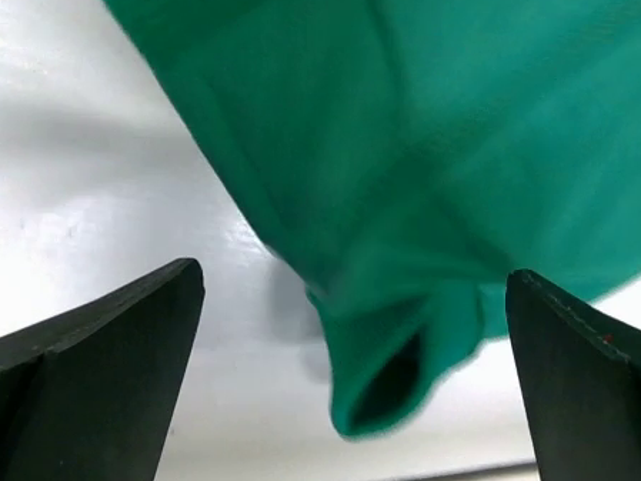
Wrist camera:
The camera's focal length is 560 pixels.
1. Give me the range from the camera to the point seen at (381,386). Use cm. Round it. Leave out the unit.
22
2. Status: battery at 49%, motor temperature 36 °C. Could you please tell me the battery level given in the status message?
The battery is at 49%.
3. Is point (299,130) or point (122,446) the nearer one?
point (122,446)
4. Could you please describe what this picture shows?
A piece of green fabric with a folded, open end lies on a pale, shiny surface, with two dark gripper fingers visible at the lower left and right edges.
5. Estimate the distance that separates the point seen at (381,386) and point (231,33). Use cm. Round it. Leave out the unit.
14
6. Along the viewing direction, how far away is point (231,33)? Use cm. Round it. Leave out the unit.
17
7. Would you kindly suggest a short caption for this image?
Green fabric between dark gripper fingers
